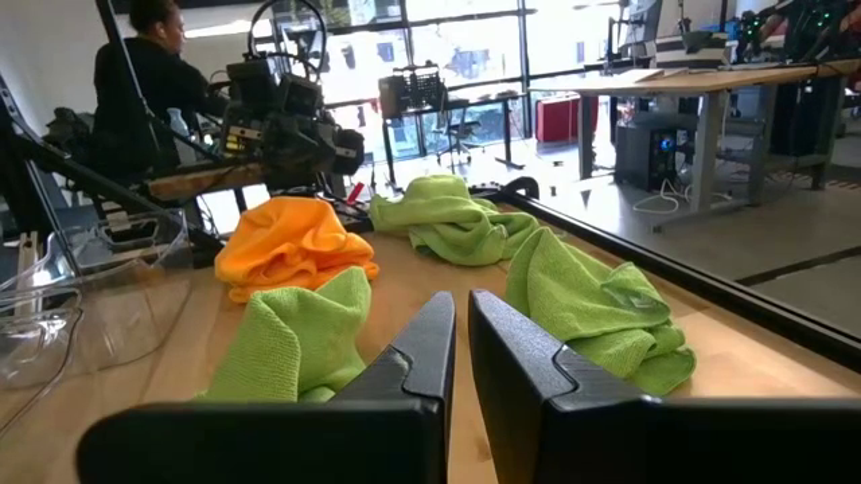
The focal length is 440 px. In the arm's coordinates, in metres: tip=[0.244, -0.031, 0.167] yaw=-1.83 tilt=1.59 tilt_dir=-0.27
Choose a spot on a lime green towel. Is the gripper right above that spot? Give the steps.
Lime green towel: at (291, 362)
Spot straight below the gripper: below the picture
Gap right in the picture ≈ -0.097 m
Gap up in the picture ≈ 0.111 m
Picture right, in the arm's axes = (cos(yaw), sin(yaw)) = (cos(-1.83), sin(-1.83)) = (-0.256, -0.967)
Picture up, in the arm's axes = (-sin(yaw), cos(yaw)) = (0.967, -0.256)
Move = gap right * picture right + gap up * picture up = -0.097 * (-0.256, -0.967) + 0.111 * (0.967, -0.256) = (0.132, 0.065) m
Goal = tip + move = (0.244, -0.031) + (0.132, 0.065) = (0.376, 0.034) m
Length of the move = sqrt(0.132^2 + 0.065^2) = 0.147 m
Lined up (within 0.02 m)? 0.147 >= 0.02, so no
